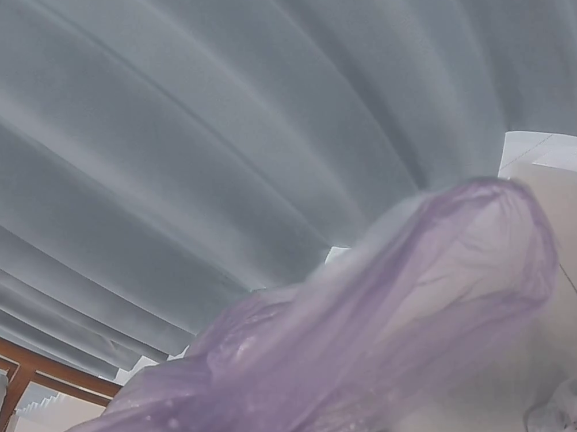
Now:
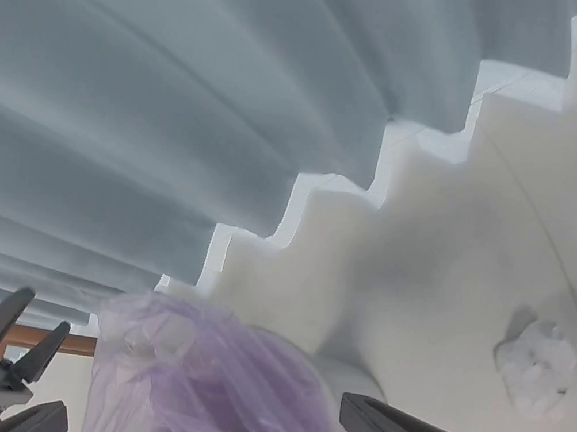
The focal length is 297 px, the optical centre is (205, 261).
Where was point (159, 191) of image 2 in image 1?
[198, 255]
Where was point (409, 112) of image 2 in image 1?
[436, 185]
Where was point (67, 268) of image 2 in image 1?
[103, 318]
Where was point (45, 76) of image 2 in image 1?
[108, 139]
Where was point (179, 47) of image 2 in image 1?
[225, 124]
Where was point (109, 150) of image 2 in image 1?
[156, 209]
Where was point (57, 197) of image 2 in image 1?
[105, 248]
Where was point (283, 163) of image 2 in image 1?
[317, 234]
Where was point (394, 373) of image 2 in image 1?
out of view
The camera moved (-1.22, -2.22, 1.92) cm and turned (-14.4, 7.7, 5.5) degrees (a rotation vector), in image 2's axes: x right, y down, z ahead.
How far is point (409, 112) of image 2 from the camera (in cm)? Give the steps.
In image 1: (436, 185)
Lens distortion: too large to triangulate
Depth ≈ 33.9 cm
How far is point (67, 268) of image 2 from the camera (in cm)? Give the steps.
In image 1: (103, 318)
Lens distortion: too large to triangulate
Depth ≈ 63.3 cm
